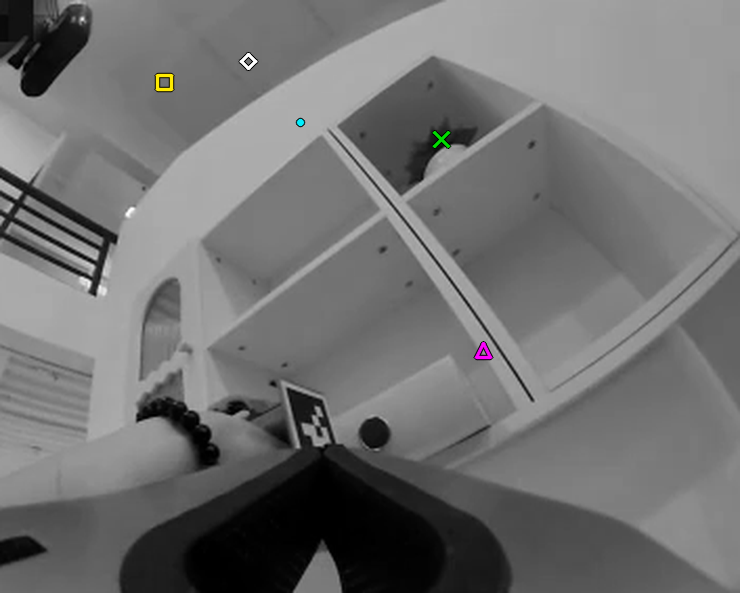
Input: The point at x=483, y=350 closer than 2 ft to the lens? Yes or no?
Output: Yes
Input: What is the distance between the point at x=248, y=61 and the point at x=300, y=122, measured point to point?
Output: Approx. 11.0 ft
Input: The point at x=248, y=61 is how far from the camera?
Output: Approx. 10.9 ft
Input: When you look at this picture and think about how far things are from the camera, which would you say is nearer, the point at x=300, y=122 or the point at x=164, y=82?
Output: The point at x=300, y=122
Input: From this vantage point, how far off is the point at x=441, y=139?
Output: Approx. 1.8 ft
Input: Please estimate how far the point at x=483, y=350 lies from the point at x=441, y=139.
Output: Approx. 1.3 ft
